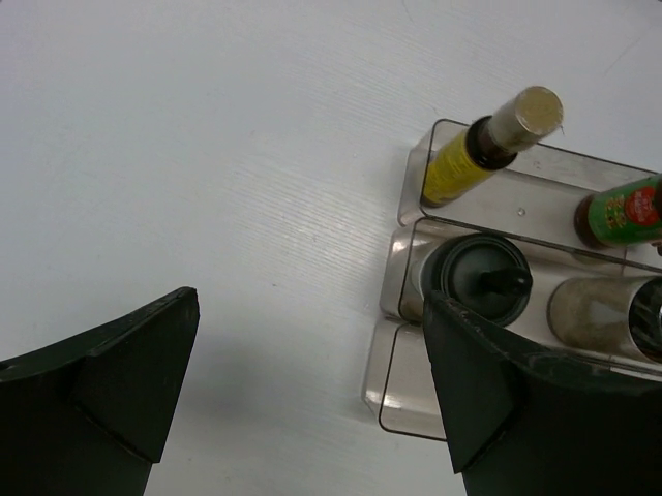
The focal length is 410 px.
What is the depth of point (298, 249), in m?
0.350
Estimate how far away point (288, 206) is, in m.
0.353
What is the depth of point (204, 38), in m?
0.359
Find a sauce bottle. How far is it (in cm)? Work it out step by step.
Position in the image: (488, 147)
Edge pixels: (472, 123), (502, 168)
Apparent size = sqrt((502 - 472)^2 + (168 - 123)^2) = 54 px
Actual size: about 3.4 cm
Distance = focal length * actual size / apparent size = 410 * 3.4 / 54 = 25.8 cm
